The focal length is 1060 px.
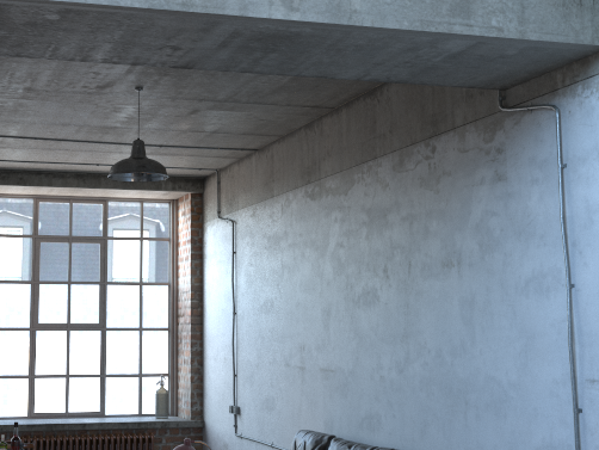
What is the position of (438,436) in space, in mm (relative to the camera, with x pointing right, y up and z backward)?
(974, -1491, -7779)

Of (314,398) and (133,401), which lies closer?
(314,398)

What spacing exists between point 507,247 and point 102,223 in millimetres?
8114

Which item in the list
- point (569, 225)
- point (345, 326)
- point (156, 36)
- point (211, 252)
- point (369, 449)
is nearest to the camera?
point (156, 36)

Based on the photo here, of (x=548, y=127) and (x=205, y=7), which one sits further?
(x=548, y=127)

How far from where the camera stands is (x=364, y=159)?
903cm

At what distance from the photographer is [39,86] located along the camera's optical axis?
8.55 meters

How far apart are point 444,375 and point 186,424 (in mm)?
6252

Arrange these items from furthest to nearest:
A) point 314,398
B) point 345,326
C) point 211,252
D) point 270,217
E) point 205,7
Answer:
point 211,252, point 270,217, point 314,398, point 345,326, point 205,7

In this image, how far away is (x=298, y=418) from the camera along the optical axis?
1034 centimetres

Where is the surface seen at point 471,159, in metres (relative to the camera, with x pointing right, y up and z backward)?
(1.17, 0.45, -7.38)

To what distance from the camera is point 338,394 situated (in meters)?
9.47

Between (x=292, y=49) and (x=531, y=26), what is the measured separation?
129cm

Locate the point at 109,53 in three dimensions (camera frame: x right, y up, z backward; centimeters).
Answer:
(-107, 96, -583)

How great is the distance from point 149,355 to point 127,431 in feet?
4.21

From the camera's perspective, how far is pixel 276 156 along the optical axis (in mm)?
11107

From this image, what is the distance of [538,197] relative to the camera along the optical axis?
6.64m

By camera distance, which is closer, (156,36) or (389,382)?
(156,36)

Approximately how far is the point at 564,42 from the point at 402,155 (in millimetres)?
2610

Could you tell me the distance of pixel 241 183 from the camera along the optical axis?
12199 millimetres

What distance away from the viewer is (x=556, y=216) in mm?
6466

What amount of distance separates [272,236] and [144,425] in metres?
3.45

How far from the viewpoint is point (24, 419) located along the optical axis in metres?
13.3
